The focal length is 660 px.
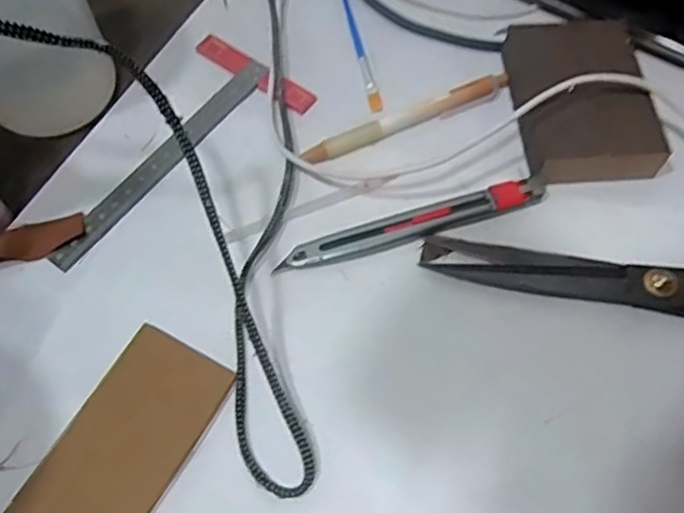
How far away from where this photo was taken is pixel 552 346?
12.55 inches

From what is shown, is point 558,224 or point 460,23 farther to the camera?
point 460,23

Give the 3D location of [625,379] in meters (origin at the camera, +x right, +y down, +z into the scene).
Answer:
(0.134, 0.058, 0.312)

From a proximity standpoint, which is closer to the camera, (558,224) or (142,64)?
(558,224)

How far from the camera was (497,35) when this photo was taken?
0.414m

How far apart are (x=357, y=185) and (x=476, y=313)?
3.84 inches

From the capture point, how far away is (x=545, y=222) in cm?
34.8

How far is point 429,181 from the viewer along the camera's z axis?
14.56 inches

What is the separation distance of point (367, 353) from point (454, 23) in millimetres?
230

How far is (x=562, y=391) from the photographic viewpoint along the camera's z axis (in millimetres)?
306

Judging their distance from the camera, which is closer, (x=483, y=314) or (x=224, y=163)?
(x=483, y=314)

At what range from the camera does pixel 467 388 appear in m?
0.307

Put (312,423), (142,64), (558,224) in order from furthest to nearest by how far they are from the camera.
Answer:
(142,64), (558,224), (312,423)

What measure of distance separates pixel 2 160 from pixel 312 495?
0.836 feet

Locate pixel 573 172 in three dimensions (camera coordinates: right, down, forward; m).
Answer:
(0.130, -0.047, 0.370)

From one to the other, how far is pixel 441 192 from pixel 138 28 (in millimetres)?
222

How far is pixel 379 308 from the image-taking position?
330 mm

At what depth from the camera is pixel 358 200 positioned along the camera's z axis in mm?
360

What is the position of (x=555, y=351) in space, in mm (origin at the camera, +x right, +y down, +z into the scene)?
(103, 46, 317)

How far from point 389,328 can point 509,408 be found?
0.067 meters

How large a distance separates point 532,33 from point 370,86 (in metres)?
0.101

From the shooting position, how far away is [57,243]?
1.145 ft

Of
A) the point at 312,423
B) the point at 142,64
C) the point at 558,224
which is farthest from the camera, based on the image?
the point at 142,64
